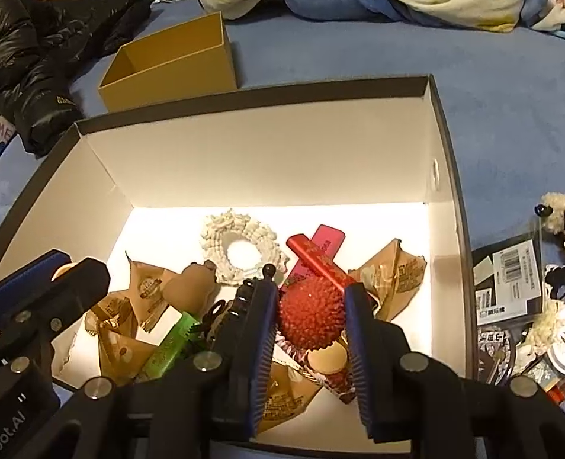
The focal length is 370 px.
Operator: Can you tell how far the point at column 89, row 218 is from the camera in centimetres?
Robot: 31 centimetres
Operator: Based on this photo, what's the distance between the point at column 89, row 218 and the point at column 135, row 65 in centimetres?
Robot: 41 centimetres
Operator: What distance separates the point at column 42, row 221 from the camera in centimetres?
Robot: 26 centimetres
Operator: What's the extra depth of the point at column 135, row 65 beyond the point at column 293, row 381 in centimetres?
Robot: 37 centimetres
Operator: What depth does the camera see the point at column 496, row 124 at in centimetres?
Robot: 32 centimetres
Operator: When you look at this picture and think about how far things are from the camera, which would you say is nearer, the point at column 535, row 14 or the point at column 130, row 47?
Robot: the point at column 535, row 14
Operator: how far away is the point at column 535, row 14 from the point at column 130, row 47
Measure in centimetres.
Robot: 71 centimetres
